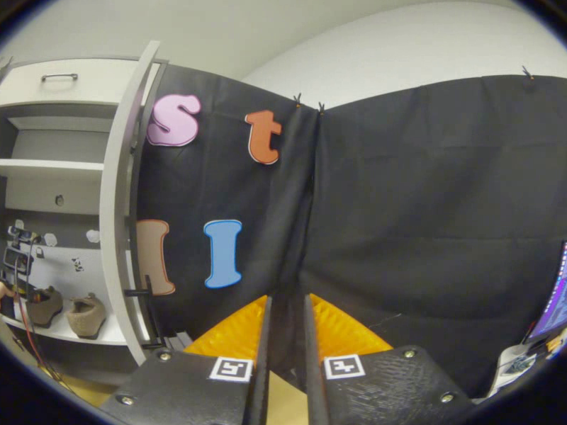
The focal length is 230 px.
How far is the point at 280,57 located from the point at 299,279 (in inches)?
94.65

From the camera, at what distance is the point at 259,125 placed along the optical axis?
0.943 m

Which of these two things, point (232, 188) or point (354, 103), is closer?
point (232, 188)

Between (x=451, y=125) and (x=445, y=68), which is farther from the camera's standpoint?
(x=445, y=68)

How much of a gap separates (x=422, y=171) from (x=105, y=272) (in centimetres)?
92.1

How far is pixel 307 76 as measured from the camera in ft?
5.058

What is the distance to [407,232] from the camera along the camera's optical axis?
0.743m

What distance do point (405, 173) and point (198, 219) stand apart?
79.6cm

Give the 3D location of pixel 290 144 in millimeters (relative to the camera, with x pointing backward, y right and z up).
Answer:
(-1057, 35, 373)

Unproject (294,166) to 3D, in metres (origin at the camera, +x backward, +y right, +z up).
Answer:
(-1.070, 0.052, 0.247)

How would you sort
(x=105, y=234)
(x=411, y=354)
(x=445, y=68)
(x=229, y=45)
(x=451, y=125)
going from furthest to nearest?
(x=229, y=45), (x=445, y=68), (x=451, y=125), (x=105, y=234), (x=411, y=354)

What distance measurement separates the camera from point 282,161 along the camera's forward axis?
3.365 ft

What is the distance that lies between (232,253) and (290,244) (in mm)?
302

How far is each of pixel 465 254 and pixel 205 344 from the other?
0.796m

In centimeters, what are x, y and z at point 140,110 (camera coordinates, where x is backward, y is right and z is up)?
(-38.8, -31.9, 25.2)

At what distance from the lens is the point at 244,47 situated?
1.762 m

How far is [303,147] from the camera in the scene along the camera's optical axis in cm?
110.9

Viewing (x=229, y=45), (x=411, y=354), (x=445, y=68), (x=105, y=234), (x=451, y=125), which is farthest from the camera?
(x=229, y=45)

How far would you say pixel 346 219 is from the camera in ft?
3.108

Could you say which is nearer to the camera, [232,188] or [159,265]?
[159,265]

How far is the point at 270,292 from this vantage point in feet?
3.101

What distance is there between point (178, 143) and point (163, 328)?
773mm

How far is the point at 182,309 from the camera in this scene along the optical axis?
72.0cm
